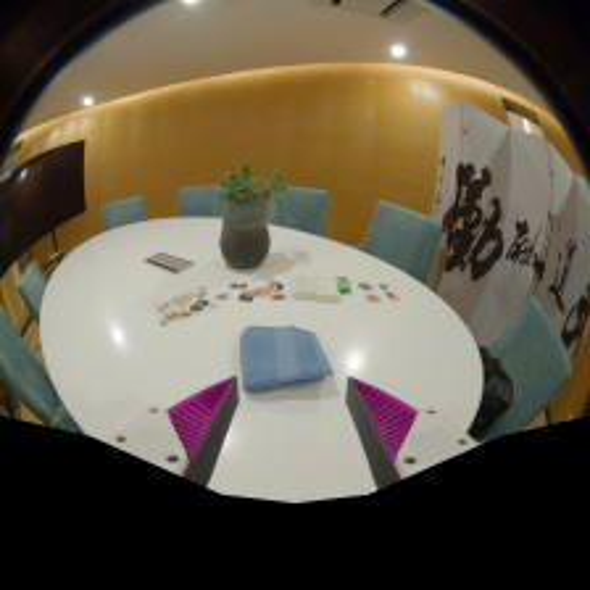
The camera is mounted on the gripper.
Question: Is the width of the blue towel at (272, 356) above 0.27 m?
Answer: no

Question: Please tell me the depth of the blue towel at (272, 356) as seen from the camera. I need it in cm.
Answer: Maybe 48.4 cm.

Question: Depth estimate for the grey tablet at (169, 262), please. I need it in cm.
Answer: Estimated at 93.7 cm.

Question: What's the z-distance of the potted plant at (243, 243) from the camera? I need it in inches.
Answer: About 32.3 in from the camera.

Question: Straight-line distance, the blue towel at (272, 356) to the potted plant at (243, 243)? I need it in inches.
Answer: It comes to 19.1 in.

